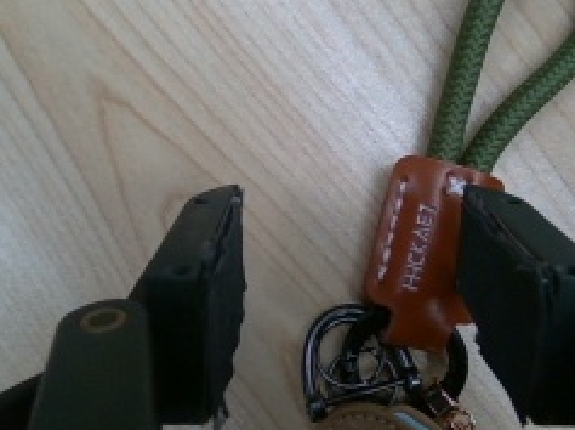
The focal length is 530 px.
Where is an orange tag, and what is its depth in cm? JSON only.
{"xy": [413, 263], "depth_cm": 10.9}
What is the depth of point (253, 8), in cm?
12.3
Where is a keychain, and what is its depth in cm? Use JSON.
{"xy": [391, 421], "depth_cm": 11.1}
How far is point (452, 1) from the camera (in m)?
0.125
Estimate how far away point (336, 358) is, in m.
0.119
